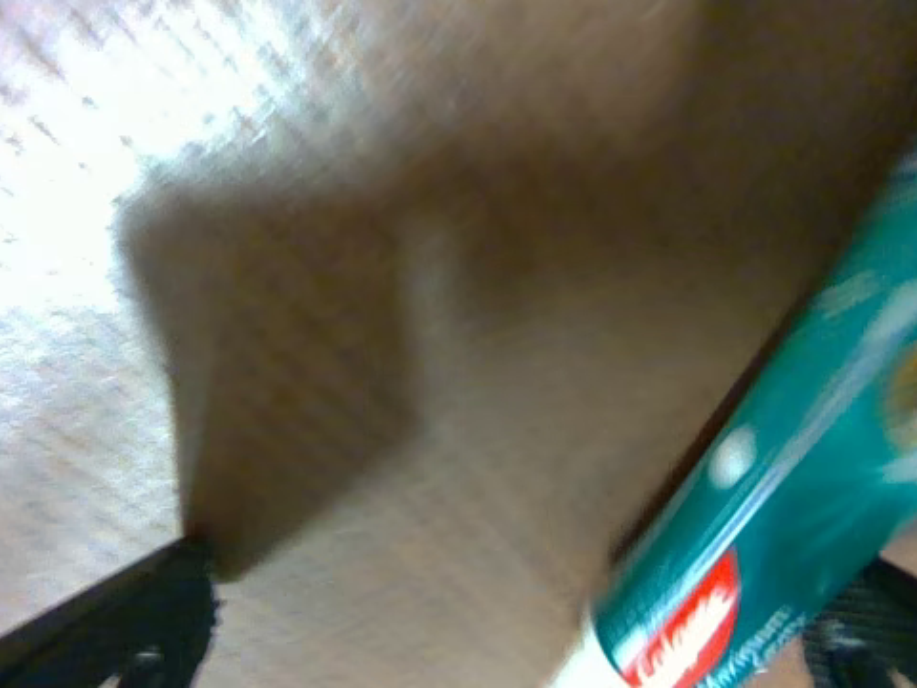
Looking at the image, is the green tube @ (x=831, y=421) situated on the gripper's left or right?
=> Right
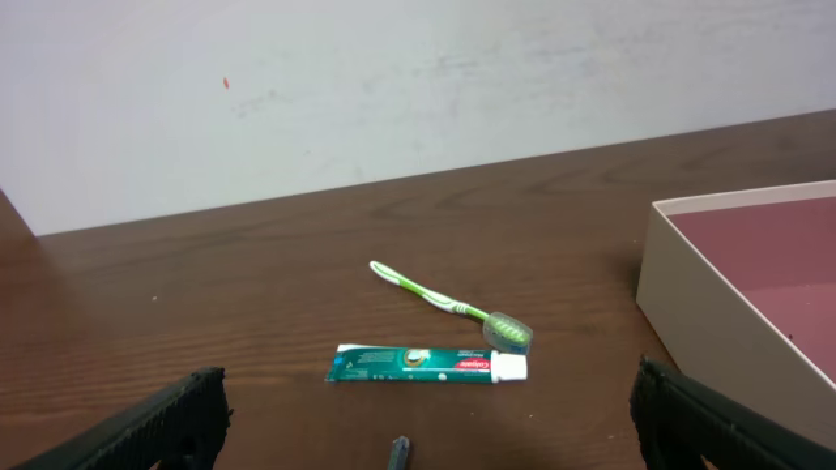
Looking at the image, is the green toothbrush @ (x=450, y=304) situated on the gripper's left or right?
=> Right
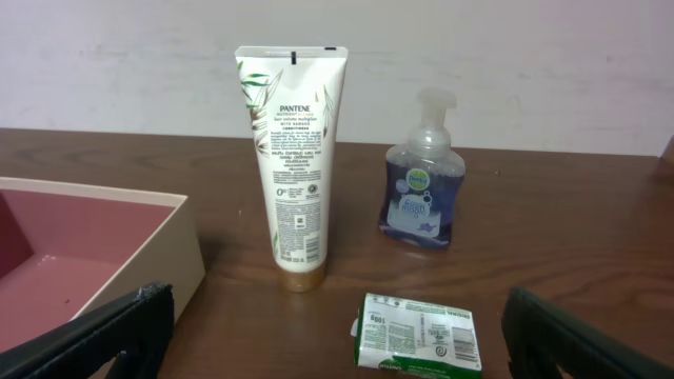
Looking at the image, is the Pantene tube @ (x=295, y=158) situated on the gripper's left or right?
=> Left
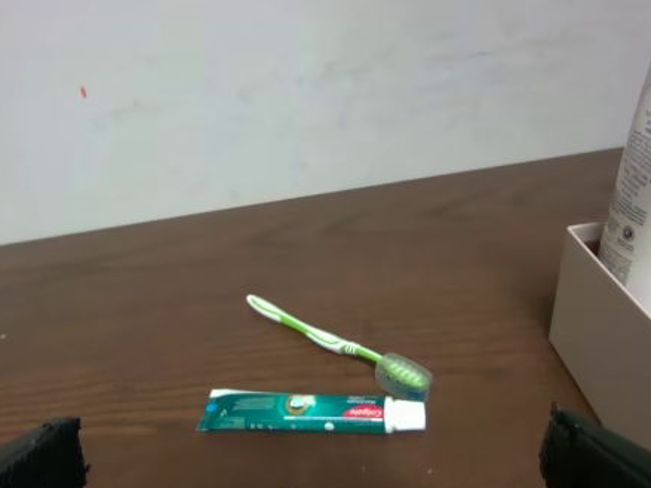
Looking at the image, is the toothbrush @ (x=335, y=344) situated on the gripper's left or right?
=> Right
